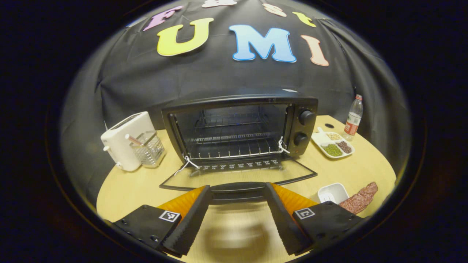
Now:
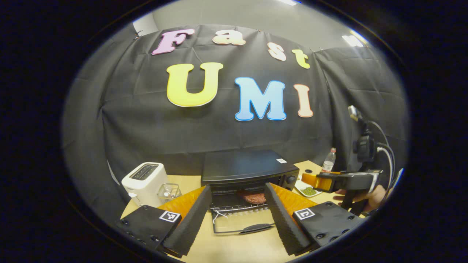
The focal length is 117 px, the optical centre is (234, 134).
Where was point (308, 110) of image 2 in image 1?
[322, 59]
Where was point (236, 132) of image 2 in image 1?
[234, 72]
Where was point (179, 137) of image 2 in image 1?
[170, 85]
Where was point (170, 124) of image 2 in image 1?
[161, 75]
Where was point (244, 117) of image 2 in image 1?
[243, 56]
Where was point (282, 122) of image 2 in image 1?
[292, 66]
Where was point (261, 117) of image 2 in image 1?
[264, 57]
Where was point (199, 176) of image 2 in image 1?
hidden
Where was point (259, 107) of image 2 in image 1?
[261, 48]
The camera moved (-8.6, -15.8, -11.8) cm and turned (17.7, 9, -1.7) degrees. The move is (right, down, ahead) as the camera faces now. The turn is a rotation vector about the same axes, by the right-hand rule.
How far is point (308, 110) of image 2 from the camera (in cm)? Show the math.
In image 1: (322, 59)
Lens distortion: too large to triangulate
Estimated depth ~ 80.1 cm
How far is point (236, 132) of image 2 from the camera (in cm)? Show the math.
In image 1: (234, 72)
Lens distortion: too large to triangulate
Estimated depth ~ 69.1 cm
